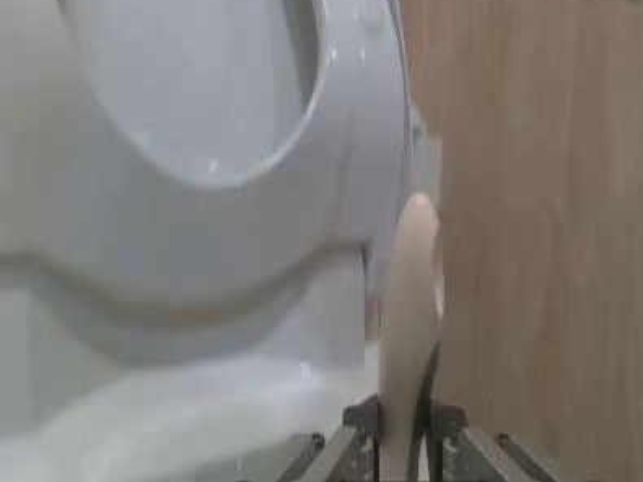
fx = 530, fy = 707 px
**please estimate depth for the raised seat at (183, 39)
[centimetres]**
The raised seat at (183, 39) sits about 44.3 centimetres away.

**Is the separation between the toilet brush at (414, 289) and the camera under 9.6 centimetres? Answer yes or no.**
No

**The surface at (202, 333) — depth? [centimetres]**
37.0 centimetres or so.

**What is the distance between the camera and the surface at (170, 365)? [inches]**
Looks like 13.8 inches.

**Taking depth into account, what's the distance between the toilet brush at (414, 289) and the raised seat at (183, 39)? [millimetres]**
Around 324 millimetres.

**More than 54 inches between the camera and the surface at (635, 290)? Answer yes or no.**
No

